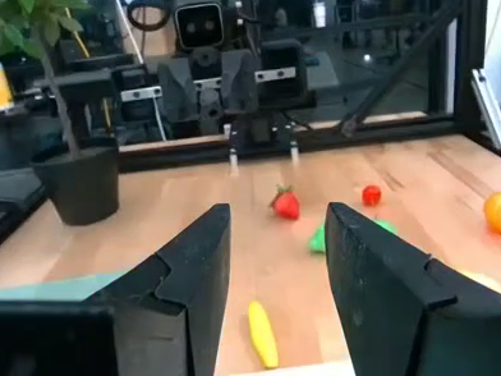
How far must the fingertips go to be at the red strawberry at column 285, row 202?
Answer:
41.4 centimeters.
